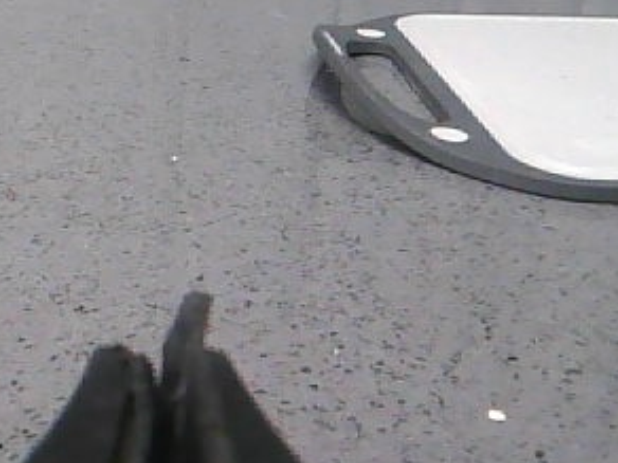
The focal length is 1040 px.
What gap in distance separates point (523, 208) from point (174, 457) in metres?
0.294

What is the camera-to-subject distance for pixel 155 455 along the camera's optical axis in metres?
0.114

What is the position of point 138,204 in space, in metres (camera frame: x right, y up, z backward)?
(-0.060, 0.010, -0.361)

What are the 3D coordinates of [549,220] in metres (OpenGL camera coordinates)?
(0.083, 0.004, -0.381)

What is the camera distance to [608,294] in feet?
1.098

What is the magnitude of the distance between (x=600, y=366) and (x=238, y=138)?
183 mm

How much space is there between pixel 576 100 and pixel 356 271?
20.0 cm

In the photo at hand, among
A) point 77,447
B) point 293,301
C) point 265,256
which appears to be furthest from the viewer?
point 265,256

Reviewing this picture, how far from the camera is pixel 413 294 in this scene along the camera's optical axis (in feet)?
1.056

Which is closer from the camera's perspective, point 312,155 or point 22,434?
point 22,434

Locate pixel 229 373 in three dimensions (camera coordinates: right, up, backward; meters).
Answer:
(-0.009, -0.015, -0.114)

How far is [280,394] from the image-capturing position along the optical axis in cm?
26.8

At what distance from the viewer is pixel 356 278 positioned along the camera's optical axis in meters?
0.328

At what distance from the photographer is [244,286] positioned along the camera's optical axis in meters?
0.315

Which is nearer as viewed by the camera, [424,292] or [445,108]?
[424,292]

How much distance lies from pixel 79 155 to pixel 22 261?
88 mm

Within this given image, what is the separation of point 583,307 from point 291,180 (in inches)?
4.57

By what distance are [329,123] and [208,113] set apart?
0.172 ft

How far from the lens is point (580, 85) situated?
50.6 cm

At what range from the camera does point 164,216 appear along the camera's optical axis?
1.157ft

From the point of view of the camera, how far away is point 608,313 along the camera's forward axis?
0.324 meters

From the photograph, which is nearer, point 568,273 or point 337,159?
point 568,273

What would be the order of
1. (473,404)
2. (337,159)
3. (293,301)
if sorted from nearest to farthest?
1. (473,404)
2. (293,301)
3. (337,159)
